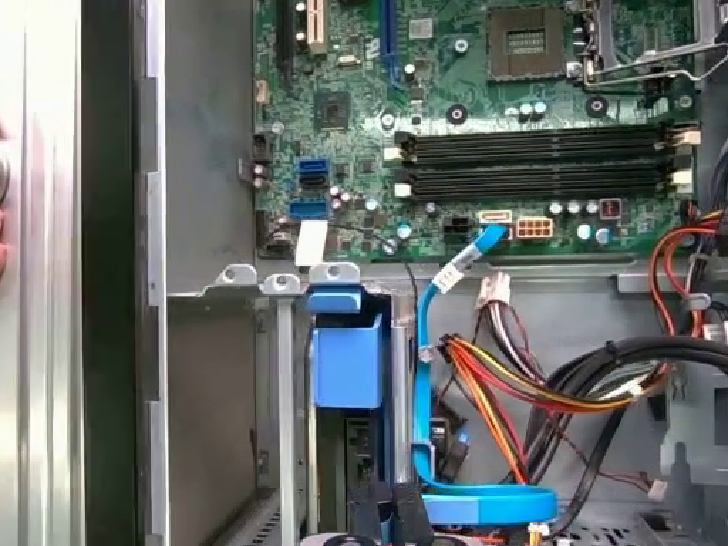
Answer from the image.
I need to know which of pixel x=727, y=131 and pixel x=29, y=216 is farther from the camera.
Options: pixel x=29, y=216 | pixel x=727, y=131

pixel x=29, y=216

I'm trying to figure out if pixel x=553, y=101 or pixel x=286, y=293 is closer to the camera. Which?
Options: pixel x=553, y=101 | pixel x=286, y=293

pixel x=286, y=293

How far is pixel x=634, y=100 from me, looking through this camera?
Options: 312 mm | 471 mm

312 mm

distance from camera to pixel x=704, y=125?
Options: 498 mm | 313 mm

313 mm

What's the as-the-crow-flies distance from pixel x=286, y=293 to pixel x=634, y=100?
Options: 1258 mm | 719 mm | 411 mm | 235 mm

235 mm

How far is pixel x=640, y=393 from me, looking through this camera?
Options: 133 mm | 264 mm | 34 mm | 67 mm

264 mm

